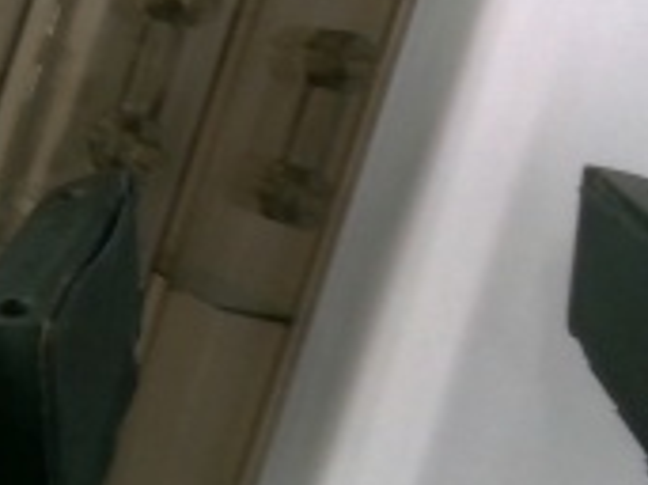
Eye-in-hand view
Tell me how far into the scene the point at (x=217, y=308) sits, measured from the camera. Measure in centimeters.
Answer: 15.1 cm.
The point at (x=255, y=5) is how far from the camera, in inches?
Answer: 5.5 in.
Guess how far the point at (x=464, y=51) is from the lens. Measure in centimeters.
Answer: 15.2 cm.
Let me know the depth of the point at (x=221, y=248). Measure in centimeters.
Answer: 14.8 cm.
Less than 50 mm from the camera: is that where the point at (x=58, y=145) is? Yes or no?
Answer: No.
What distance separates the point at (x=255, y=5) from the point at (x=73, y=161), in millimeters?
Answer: 42 mm.
